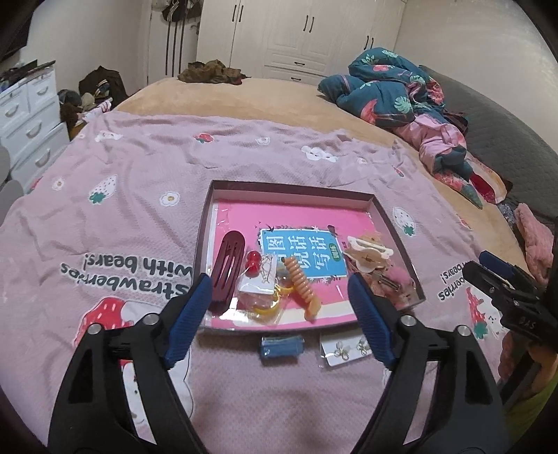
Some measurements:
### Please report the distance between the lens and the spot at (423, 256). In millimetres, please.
roughly 345 millimetres

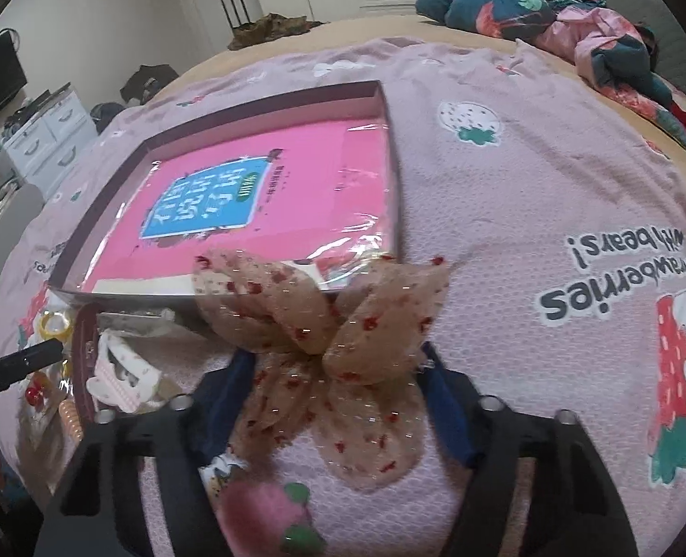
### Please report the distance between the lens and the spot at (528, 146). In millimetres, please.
roughly 178 millimetres

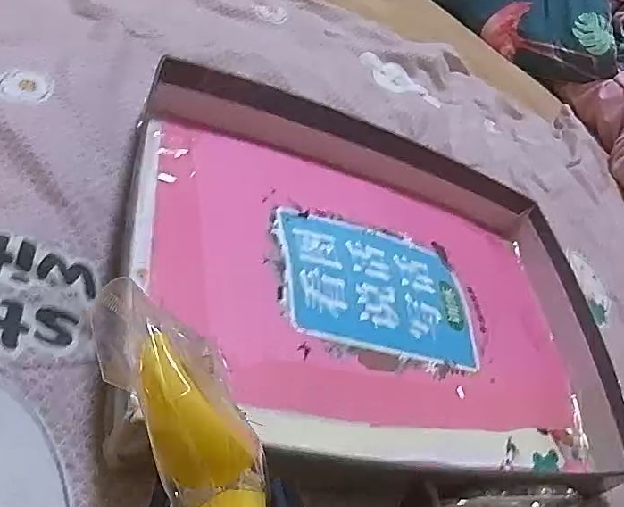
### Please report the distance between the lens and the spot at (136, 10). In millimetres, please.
roughly 381 millimetres

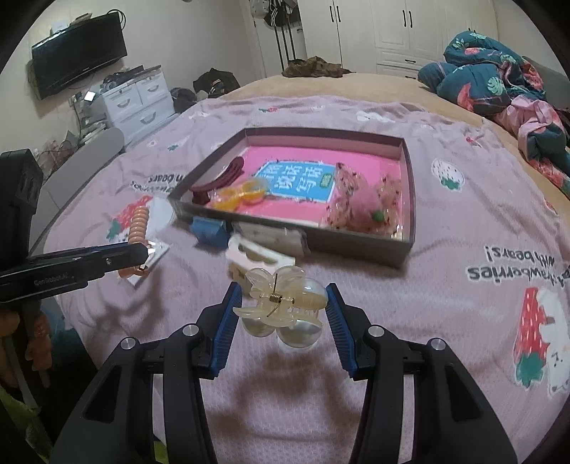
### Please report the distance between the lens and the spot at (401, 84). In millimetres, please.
roughly 899 millimetres

